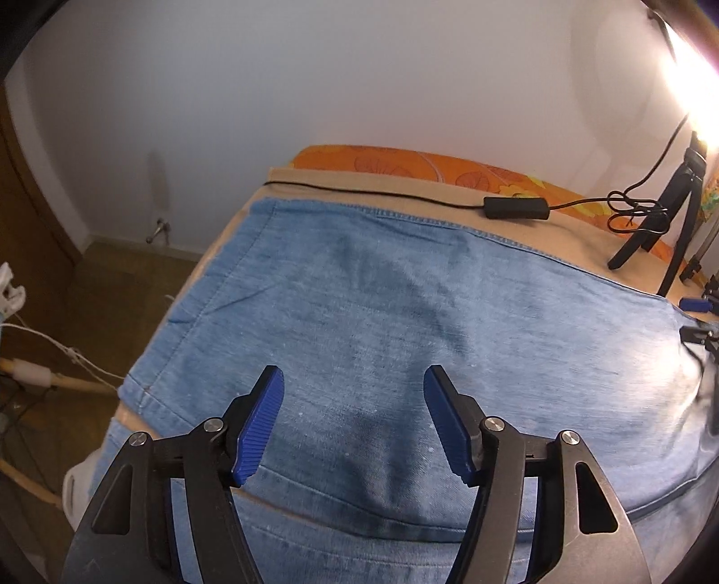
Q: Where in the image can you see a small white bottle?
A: I don't see a small white bottle.
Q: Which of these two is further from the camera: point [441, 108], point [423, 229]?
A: Point [441, 108]
